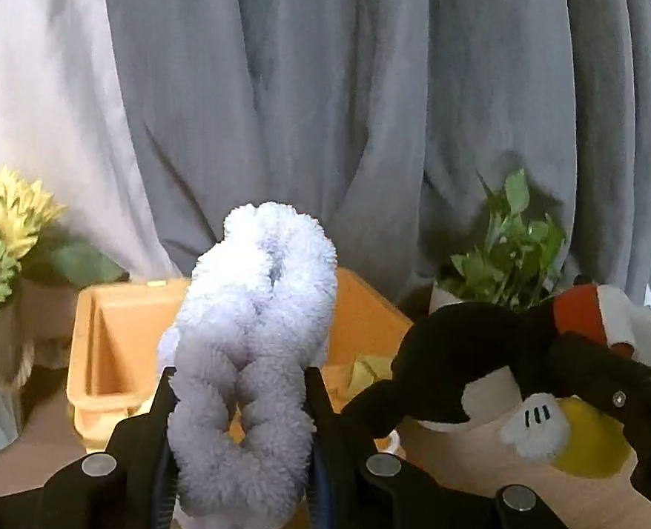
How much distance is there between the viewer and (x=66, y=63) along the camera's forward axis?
35.6 centimetres

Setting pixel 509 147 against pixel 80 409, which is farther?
pixel 509 147

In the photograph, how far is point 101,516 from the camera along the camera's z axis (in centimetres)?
6.2

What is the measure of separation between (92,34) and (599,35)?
56.7cm

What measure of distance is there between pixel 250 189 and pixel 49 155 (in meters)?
0.21

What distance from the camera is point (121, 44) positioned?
42.1cm

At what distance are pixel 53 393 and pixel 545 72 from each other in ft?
2.20

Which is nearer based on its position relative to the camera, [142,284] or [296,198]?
[142,284]

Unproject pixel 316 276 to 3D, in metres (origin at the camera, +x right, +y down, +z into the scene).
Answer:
(-0.002, 0.003, 0.119)

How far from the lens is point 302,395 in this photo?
101 mm

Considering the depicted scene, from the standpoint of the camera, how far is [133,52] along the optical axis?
0.42 metres

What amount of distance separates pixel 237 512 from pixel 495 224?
1.460ft

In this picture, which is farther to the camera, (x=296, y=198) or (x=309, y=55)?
(x=296, y=198)

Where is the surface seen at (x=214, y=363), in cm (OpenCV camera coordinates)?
(-2.4, 2.2, 9.8)

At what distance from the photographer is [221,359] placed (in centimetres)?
9.9

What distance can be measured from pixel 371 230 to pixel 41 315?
39.7 cm

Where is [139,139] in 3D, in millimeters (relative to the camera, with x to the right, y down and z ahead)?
(-212, -147, 482)

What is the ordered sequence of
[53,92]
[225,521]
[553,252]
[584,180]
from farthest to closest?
[584,180], [553,252], [53,92], [225,521]

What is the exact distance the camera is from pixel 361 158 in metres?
0.46

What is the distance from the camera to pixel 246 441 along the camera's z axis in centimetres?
9.3

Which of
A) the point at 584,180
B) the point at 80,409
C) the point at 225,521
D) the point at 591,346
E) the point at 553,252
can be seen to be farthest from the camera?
the point at 584,180

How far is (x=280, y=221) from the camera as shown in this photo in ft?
0.42

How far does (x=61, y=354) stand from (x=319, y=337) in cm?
50.4
